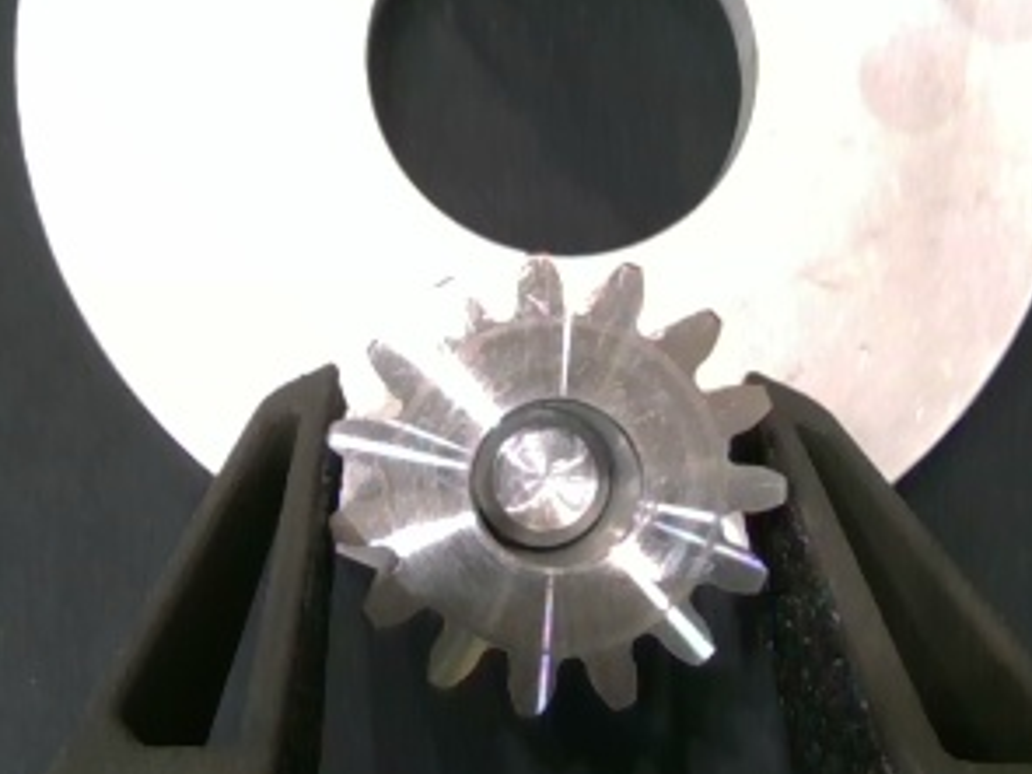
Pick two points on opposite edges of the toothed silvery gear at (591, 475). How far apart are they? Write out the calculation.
Actual span ≈ 4.4 cm
Edge pixels: (370, 594), (752, 389)
Span in the image = √((752 - 370)² + (594 - 389)²) = 434 px
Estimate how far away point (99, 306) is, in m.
0.138
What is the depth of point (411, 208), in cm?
14.0
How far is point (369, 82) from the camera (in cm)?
14.1
